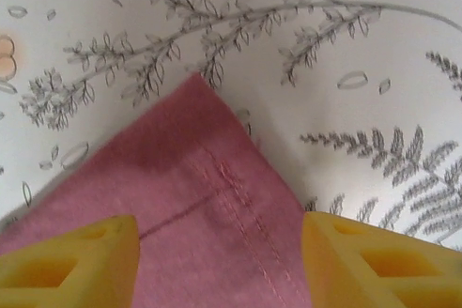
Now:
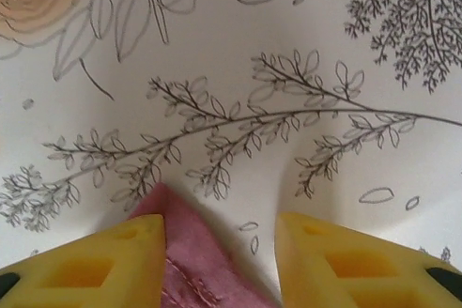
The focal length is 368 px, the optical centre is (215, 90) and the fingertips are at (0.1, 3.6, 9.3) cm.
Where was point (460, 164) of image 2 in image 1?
[424, 48]
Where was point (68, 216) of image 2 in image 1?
[84, 114]
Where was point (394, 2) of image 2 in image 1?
out of view
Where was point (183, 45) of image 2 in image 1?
out of view
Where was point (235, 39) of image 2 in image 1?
out of view
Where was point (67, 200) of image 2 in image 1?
[83, 99]
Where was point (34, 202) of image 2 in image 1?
[55, 102]
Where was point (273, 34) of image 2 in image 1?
out of view
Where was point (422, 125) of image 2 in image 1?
[387, 15]
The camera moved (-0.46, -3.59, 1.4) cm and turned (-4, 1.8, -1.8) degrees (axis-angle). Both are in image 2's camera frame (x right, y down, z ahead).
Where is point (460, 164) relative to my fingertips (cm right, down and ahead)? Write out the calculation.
Same point in image 1: (424, 48)
Lens distortion: small
Without the rotation = (424, 48) rotated by (4, -1.8, 1.8) degrees = (413, 29)
Disparity in y = 29 - 164 = -135 px
Pixels from centre = 29 - 90 = -61 px
Depth = (focal length * move down - pixels from centre * move ahead) / disparity = (368 * (-3.59) - (-61) * 1.4) / (-135) = (-1321.12 - (-85.4)) / (-135) = -1235.72 / (-135) = 9.2 cm
Right of the camera = (x - centre x) * depth / focal length = (460 - 215) * 9.2 / 368 = 6.1 cm
Down from the camera = (y - centre y) * depth / focal length = (164 - 90) * 9.2 / 368 = 1.8 cm
From the fingertips = (right, down, depth) - fingertips = (6.1, 1.8, 9.2) - (0.1, 3.6, 9.3) = (6.0, -1.8, -0.1) cm
Between the fingers? no
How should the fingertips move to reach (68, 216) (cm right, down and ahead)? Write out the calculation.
Same point in image 1: (84, 114)
Lens distortion: small
Without the rotation = (84, 114) rotated by (4, -1.8, 1.8) degrees = (71, 84)
Disparity in y = 84 - 216 = -132 px
Pixels from centre = 84 - 90 = -6 px
Depth = (focal length * move down - pixels from centre * move ahead) / disparity = (368 * (-3.59) - (-6) * 1.4) / (-132) = (-1321.12 - (-8.4)) / (-132) = -1312.72 / (-132) = 9.9 cm
Right of the camera = (x - centre x) * depth / focal length = (68 - 215) * 9.9 / 368 = -4.0 cm
Down from the camera = (y - centre y) * depth / focal length = (216 - 90) * 9.9 / 368 = 3.4 cm
From the fingertips = (right, down, depth) - fingertips = (-4.0, 3.4, 9.9) - (0.1, 3.6, 9.3) = (-4.1, -0.2, 0.6) cm
Between the fingers? maybe
